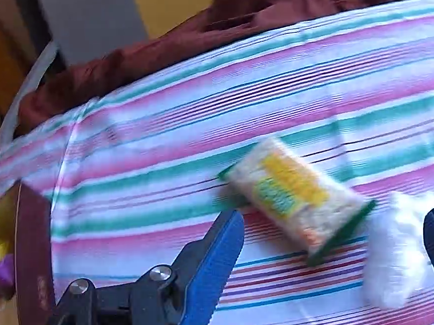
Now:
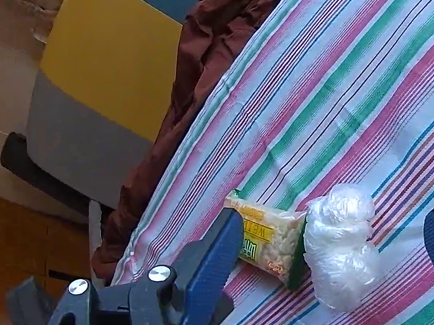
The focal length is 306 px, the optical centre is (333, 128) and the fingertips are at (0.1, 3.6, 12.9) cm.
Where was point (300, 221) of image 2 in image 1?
[361, 203]
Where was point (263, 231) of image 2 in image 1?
[312, 193]
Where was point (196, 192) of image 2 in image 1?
[214, 107]
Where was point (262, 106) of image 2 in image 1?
[343, 77]
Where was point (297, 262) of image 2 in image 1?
[332, 240]
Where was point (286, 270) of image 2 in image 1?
[321, 243]
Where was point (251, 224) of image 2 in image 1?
[298, 178]
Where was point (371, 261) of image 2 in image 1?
[421, 273]
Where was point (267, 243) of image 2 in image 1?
[312, 207]
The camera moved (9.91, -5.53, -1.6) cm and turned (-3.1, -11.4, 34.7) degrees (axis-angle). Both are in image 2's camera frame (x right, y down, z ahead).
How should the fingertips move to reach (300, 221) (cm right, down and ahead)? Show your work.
Same point in image 1: (361, 203)
Lens distortion: small
With the camera's turn undone = (361, 203) rotated by (3.1, 11.4, -34.7) degrees = (455, 141)
Disparity in x = 455 - 300 = 155 px
Pixels from centre = 455 - 333 = 122 px
Depth = (focal length * move right - pixels from centre * move ahead) / disparity = (306 * 9.91 - 122 * (-1.6)) / 155 = (3032.46 - (-195.2)) / 155 = 3227.66 / 155 = 20.8 cm
Right of the camera ~ -2.3 cm
Down from the camera ~ 6.6 cm
From the fingertips = (right, down, depth) - fingertips = (-2.3, 6.6, 20.8) - (0.1, 3.6, 12.9) = (-2.4, 3.0, 7.9) cm
Would the fingertips close on that exact spot? no
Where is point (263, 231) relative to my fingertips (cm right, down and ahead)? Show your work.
Same point in image 1: (312, 193)
Lens distortion: small
With the camera's turn undone = (312, 193) rotated by (3.1, 11.4, -34.7) degrees = (406, 160)
Disparity in x = 406 - 263 = 143 px
Pixels from centre = 406 - 333 = 73 px
Depth = (focal length * move right - pixels from centre * move ahead) / disparity = (306 * 9.91 - 73 * (-1.6)) / 143 = (3032.46 - (-116.8)) / 143 = 3149.26 / 143 = 22.0 cm
Right of the camera ~ -5.3 cm
Down from the camera ~ 7.9 cm
From the fingertips = (right, down, depth) - fingertips = (-5.3, 7.9, 22.0) - (0.1, 3.6, 12.9) = (-5.4, 4.3, 9.1) cm
Would the fingertips close on that exact spot? no
